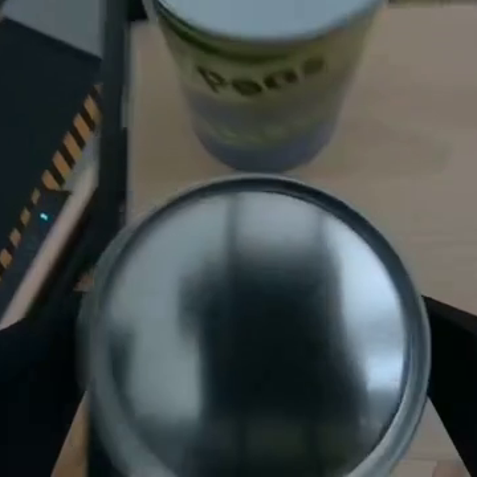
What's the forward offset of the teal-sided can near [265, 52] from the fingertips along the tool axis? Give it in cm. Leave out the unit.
1.2
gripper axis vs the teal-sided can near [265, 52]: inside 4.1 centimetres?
no
